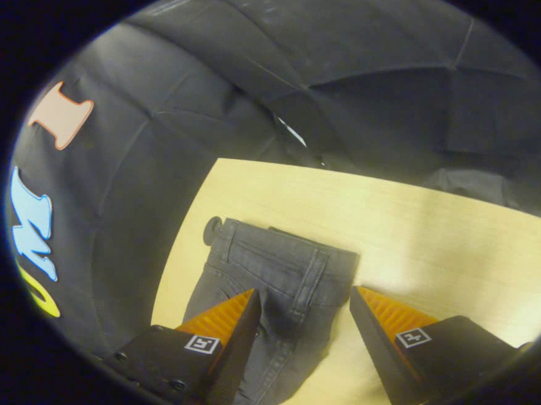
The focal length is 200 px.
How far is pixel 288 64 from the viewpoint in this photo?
316mm

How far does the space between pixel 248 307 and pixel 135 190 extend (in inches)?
19.76

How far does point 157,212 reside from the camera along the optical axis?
1.637 ft

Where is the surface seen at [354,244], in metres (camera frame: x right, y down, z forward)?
(0.073, 0.042, 0.158)

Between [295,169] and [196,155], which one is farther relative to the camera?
[196,155]

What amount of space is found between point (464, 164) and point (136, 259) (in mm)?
1040

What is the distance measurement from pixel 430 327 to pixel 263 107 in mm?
667

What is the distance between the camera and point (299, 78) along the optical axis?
0.347 meters

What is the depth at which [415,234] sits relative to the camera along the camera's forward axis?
12.5 centimetres

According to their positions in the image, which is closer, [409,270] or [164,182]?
[409,270]

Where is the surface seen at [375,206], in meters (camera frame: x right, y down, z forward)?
(0.095, 0.004, 0.161)

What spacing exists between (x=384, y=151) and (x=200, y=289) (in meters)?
0.577

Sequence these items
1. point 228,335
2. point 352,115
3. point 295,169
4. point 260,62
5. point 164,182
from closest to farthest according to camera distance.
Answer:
point 228,335, point 295,169, point 260,62, point 352,115, point 164,182

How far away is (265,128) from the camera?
613 mm

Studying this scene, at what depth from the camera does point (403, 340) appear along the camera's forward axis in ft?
0.159

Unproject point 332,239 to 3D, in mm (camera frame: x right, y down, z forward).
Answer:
(57, 39, 175)

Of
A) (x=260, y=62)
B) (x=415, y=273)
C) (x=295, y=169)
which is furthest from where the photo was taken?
(x=260, y=62)

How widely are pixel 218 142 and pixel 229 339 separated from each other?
57.7 cm

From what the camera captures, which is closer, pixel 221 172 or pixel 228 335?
pixel 228 335

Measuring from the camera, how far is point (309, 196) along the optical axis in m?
0.217

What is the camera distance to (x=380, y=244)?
5.60 inches

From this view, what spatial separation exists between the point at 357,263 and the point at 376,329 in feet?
0.268

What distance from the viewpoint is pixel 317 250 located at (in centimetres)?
14.7
